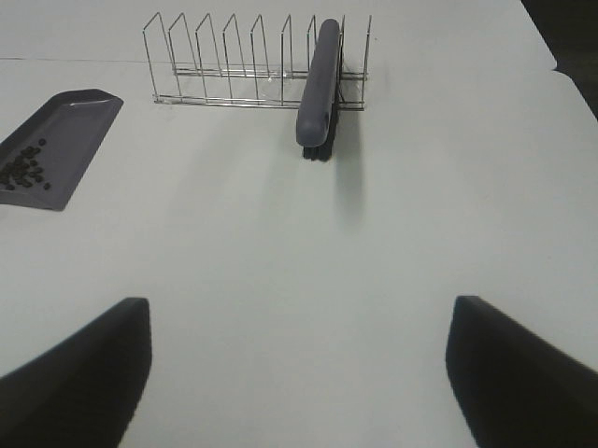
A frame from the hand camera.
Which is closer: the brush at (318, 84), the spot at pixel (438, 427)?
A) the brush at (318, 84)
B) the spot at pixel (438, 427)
B)
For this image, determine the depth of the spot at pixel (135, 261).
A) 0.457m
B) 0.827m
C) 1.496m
A)
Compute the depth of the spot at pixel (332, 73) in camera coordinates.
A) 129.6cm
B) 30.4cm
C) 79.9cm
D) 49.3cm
D)
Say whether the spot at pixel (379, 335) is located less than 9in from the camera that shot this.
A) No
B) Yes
A)
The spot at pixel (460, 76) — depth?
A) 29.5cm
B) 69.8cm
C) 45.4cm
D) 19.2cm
B)
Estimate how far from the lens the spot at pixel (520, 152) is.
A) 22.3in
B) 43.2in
A)
